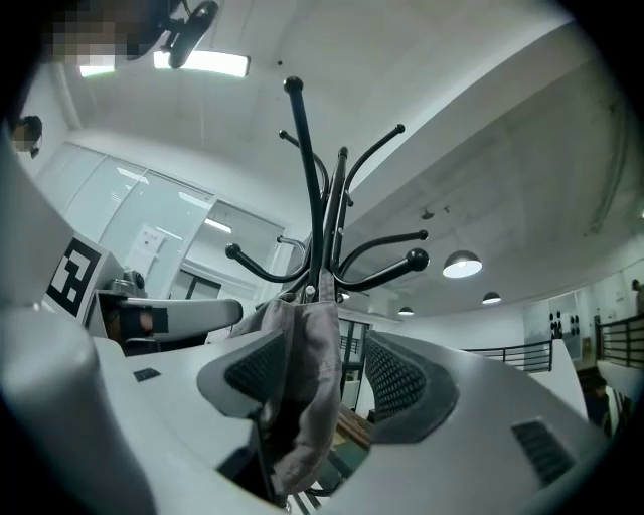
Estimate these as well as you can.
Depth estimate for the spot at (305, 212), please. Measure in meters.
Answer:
About 2.04 metres.
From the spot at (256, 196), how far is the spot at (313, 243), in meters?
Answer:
About 1.95 metres.
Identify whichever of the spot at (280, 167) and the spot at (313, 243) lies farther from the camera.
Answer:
The spot at (280, 167).
